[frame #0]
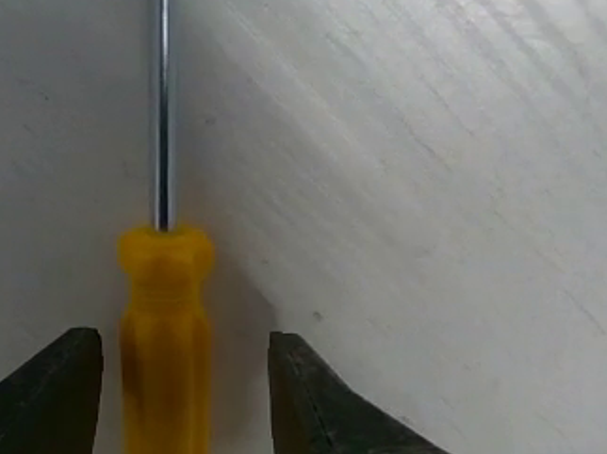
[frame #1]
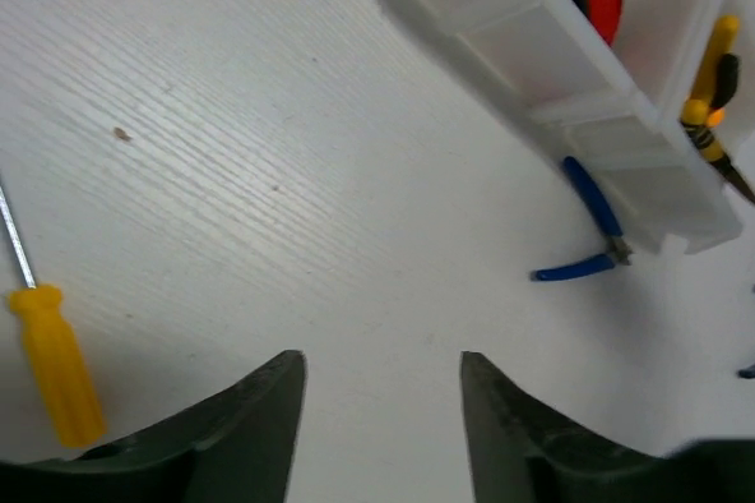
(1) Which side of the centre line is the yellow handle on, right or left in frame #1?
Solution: Left
